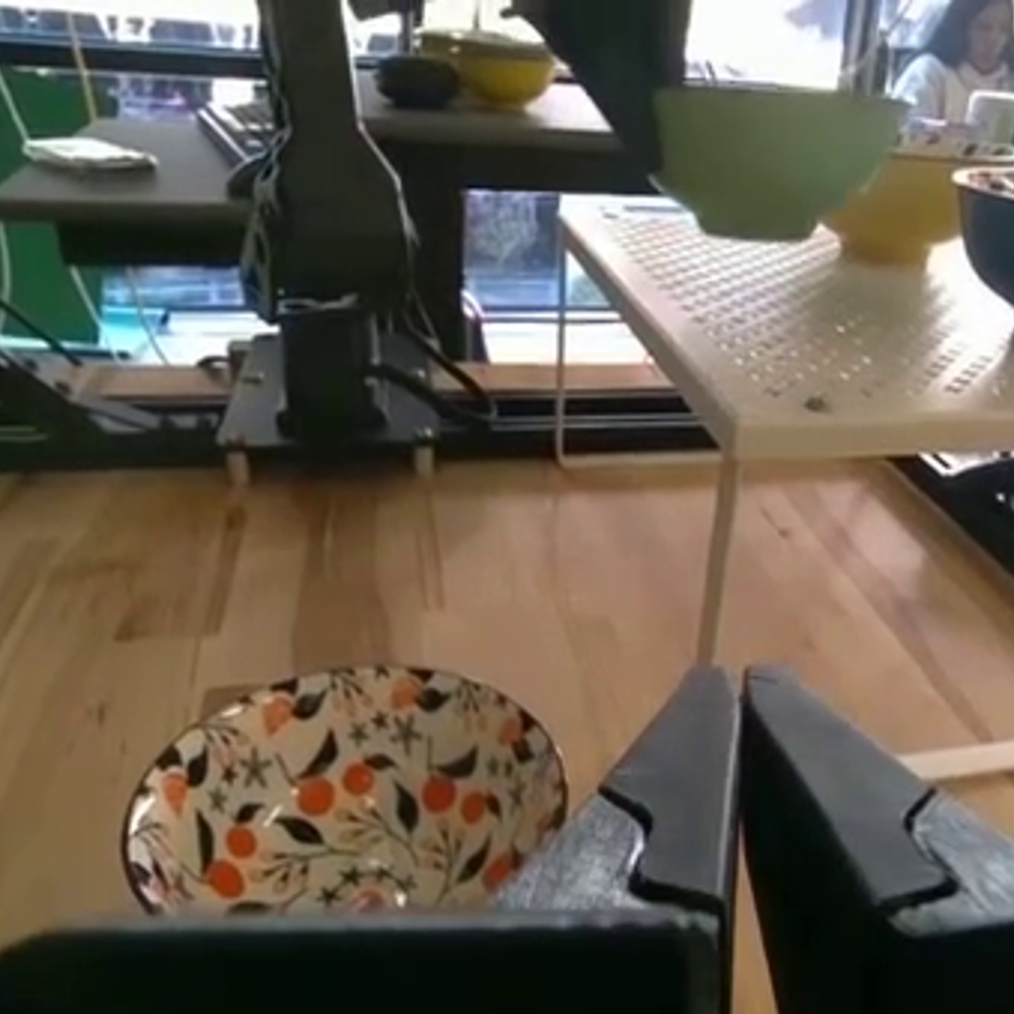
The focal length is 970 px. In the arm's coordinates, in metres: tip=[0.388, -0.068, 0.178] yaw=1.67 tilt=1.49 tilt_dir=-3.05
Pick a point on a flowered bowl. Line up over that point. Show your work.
Flowered bowl: at (342, 785)
Where the gripper would land: below the image
Offset right in the image ≈ -0.107 m
Offset up in the image ≈ 0.167 m
Image right, in the arm's axes = (cos(yaw), sin(yaw)) = (cos(1.67), sin(1.67)) = (-0.099, 0.995)
Image up, in the arm's axes = (-sin(yaw), cos(yaw)) = (-0.995, -0.099)
Move = offset right × image right + offset up × image up = -0.107 × (-0.099, 0.995) + 0.167 × (-0.995, -0.099) = (-0.156, -0.123) m
Target = tip + move = (0.388, -0.068) + (-0.156, -0.123) = (0.232, -0.191) m
Distance to move = √((-0.156)² + (-0.123)²) = 0.199 m
Lined up to begin with (within 0.02 m)? 0.199 ≥ 0.02, so no
